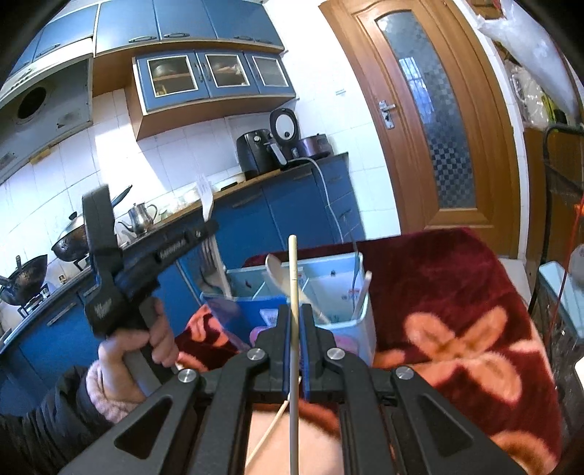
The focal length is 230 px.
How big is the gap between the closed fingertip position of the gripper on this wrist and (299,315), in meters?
0.012

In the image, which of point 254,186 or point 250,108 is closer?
point 254,186

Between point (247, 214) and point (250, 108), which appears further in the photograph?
point (250, 108)

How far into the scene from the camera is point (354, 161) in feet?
4.580

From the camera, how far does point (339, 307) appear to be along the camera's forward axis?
0.809ft

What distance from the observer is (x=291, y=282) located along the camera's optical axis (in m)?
0.142

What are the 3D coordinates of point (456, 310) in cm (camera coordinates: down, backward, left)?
(7.0, -21.7, -20.3)

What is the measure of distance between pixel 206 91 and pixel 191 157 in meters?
0.429

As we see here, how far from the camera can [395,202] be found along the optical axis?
1330mm

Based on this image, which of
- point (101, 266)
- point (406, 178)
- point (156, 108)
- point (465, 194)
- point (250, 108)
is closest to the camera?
point (101, 266)

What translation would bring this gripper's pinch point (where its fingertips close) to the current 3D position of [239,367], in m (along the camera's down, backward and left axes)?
(0.005, 0.056, 0.021)

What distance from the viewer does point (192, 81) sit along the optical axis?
2.706 ft

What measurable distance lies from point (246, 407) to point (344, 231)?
1.417 meters

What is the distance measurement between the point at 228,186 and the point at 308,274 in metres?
0.956

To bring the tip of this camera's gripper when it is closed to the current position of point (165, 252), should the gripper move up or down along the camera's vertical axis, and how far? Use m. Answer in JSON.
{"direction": "up", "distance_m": 0.037}

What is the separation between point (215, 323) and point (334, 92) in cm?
150.8

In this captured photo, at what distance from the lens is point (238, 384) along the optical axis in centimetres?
6.4

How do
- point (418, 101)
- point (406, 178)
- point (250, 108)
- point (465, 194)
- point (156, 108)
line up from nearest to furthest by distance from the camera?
1. point (156, 108)
2. point (418, 101)
3. point (465, 194)
4. point (406, 178)
5. point (250, 108)

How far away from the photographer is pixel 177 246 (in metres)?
0.164

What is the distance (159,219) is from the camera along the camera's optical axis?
40.58 inches

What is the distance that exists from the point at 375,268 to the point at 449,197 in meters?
1.114

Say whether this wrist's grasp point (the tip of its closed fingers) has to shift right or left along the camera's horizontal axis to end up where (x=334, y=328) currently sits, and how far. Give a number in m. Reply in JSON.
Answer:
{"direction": "right", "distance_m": 0.036}

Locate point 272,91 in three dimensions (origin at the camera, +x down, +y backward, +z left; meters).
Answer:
(-1.070, -1.195, 0.134)

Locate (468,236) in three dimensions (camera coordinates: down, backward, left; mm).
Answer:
(-33, -333, -339)

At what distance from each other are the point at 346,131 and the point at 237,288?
4.591ft

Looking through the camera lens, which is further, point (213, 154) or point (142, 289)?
point (213, 154)

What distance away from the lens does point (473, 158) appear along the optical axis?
2.805 ft
